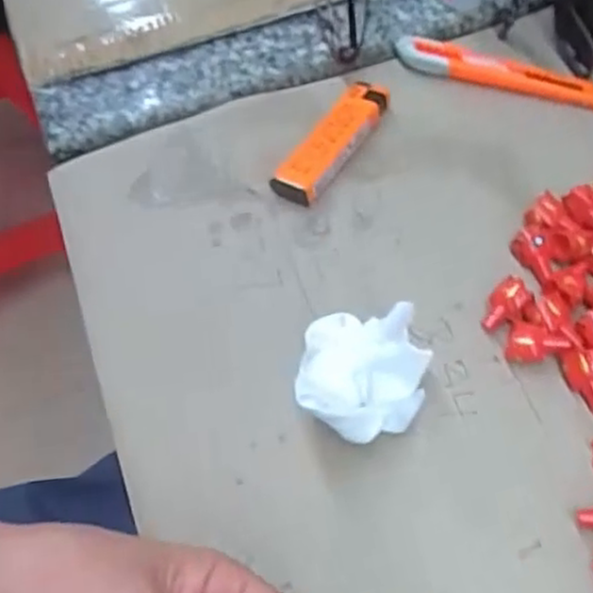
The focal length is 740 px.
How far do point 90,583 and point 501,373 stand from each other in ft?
0.597

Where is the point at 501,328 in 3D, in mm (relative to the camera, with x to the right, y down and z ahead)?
(89, 14, 318)

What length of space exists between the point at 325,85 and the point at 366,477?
0.221 meters

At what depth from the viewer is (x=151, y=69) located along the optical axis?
0.418m

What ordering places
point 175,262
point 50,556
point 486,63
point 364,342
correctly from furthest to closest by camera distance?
point 486,63
point 175,262
point 364,342
point 50,556

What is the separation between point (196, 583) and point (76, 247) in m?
0.188

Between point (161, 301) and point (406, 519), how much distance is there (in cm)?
14.9

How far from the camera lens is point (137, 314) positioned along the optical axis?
34.5cm

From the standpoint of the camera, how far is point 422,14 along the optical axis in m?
0.426

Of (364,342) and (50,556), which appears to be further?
(364,342)

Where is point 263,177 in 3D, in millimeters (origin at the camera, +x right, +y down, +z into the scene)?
(-16, -60, 370)

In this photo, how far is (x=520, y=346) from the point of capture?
1.000 feet

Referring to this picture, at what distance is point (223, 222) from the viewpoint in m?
0.365

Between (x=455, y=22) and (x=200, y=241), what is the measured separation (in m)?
0.201

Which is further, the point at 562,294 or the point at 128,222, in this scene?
the point at 128,222

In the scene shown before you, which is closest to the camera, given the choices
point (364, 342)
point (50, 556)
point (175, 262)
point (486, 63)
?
point (50, 556)

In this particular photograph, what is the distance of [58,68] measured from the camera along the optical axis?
41.7cm

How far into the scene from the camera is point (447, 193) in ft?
1.198

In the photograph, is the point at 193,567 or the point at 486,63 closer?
the point at 193,567

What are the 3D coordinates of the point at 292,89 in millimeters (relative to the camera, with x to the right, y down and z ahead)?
(-2, -115, 409)

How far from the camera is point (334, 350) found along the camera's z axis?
0.957 ft

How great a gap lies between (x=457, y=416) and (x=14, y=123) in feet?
4.070

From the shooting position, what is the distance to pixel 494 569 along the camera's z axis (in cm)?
26.9
